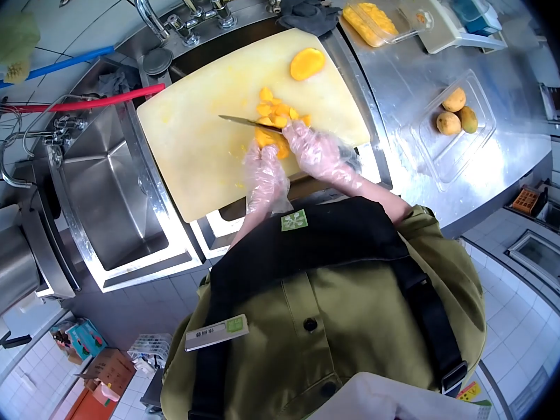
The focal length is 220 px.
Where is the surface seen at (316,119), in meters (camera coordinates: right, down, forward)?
(0.079, -0.191, 0.425)

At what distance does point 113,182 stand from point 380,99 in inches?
39.44

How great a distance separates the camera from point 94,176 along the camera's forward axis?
65.1cm

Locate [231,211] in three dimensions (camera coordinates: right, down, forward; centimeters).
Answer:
(-10.9, 0.3, 47.8)

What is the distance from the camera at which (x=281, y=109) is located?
1.340 feet

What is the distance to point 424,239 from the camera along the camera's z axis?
26.1 cm

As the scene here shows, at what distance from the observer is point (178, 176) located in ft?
1.453

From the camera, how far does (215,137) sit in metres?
0.431

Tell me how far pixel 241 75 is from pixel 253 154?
21.6cm

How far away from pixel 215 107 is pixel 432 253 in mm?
477

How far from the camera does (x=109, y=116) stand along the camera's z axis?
0.683m

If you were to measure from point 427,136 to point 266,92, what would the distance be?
0.398 meters

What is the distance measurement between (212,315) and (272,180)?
21.3cm

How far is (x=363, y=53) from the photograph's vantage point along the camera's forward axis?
372 millimetres

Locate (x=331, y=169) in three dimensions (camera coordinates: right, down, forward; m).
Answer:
(0.085, -0.067, 0.346)

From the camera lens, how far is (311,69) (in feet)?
1.270

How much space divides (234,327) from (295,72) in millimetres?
458

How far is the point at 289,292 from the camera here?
8.05 inches
